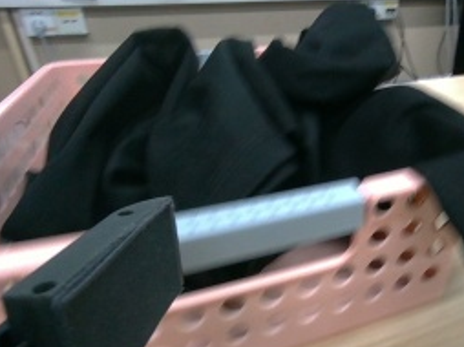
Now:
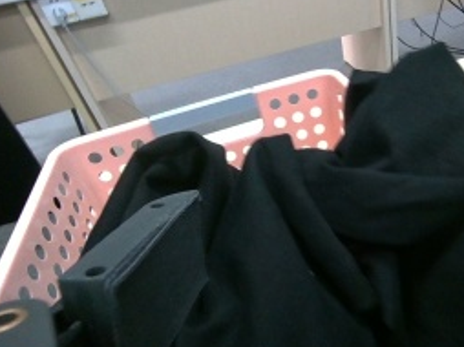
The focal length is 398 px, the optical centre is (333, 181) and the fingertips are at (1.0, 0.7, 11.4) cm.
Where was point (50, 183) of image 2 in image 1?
[34, 88]
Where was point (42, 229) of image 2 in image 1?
[16, 123]
